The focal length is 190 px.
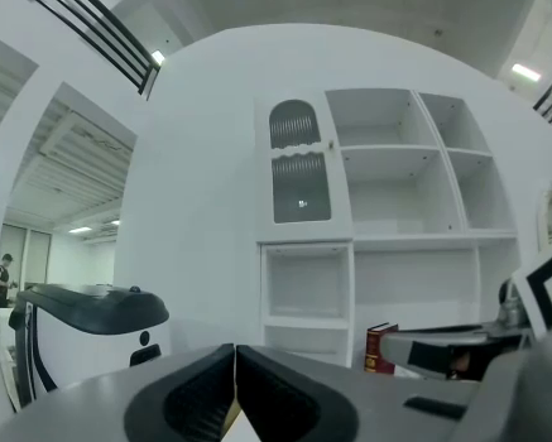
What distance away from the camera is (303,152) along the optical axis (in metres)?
0.70

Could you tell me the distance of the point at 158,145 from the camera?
130.7cm

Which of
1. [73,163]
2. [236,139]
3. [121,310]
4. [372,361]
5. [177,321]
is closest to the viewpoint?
[121,310]

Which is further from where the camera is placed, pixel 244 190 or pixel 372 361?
pixel 244 190

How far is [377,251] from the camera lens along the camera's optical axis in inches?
31.60

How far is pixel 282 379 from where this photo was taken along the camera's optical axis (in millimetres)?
62

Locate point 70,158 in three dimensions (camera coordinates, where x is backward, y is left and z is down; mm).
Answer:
(-1647, 2679, -1000)

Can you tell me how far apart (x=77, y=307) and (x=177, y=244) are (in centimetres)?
67.3

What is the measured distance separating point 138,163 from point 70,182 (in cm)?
238.5

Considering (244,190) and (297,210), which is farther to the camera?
(244,190)

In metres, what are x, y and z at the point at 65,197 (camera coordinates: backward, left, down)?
(-2.425, 4.116, -0.672)

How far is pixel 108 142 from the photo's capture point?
5.502 ft

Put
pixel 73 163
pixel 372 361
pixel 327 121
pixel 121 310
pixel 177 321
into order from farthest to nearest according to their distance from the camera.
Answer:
1. pixel 73 163
2. pixel 177 321
3. pixel 327 121
4. pixel 372 361
5. pixel 121 310

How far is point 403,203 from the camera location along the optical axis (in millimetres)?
826

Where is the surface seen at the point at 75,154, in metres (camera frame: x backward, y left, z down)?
(-1.630, 2.527, -1.013)

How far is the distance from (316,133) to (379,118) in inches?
18.30

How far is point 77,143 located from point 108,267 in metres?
3.71

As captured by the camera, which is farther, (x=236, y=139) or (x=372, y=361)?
(x=236, y=139)

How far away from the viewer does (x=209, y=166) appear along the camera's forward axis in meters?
1.10

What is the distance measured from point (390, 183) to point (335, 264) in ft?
1.50

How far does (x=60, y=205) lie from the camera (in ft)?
8.60

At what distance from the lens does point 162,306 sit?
2.202ft

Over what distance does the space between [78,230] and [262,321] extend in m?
6.17
